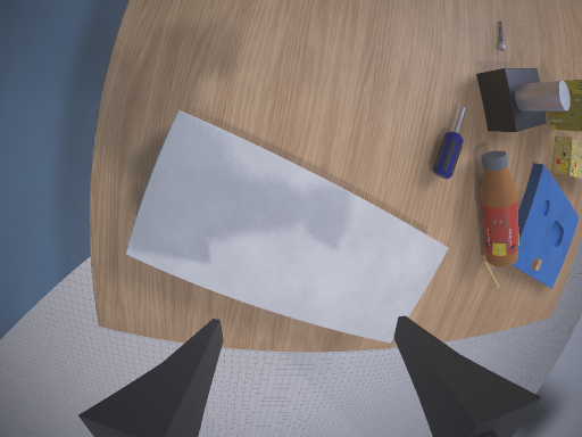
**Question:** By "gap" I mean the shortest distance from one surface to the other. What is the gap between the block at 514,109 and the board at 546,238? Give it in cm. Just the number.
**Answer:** 6.4

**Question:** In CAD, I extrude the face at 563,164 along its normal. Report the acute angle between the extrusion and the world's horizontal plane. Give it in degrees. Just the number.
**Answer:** 0

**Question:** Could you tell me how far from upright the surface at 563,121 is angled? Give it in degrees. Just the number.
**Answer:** 0

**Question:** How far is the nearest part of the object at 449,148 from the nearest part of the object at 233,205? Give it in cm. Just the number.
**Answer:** 5.7

